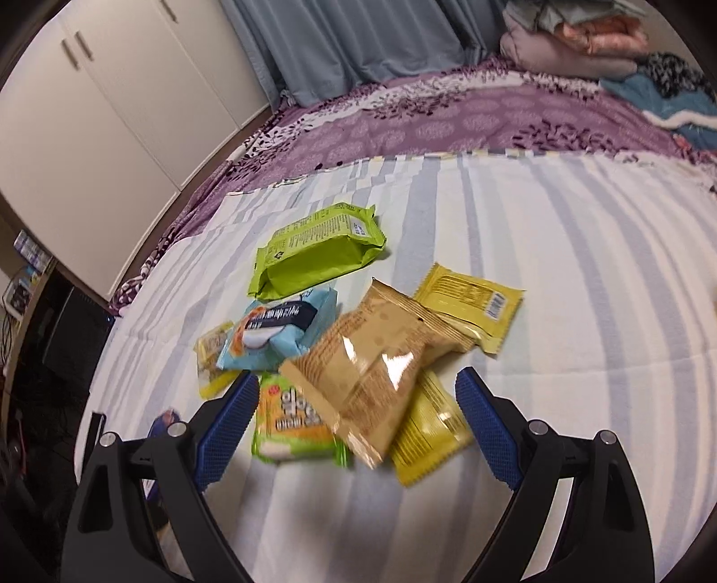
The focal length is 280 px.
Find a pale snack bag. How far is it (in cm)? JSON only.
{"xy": [357, 375], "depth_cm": 13.4}
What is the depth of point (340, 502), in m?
0.137
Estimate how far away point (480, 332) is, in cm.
16.5
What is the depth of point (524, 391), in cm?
13.8
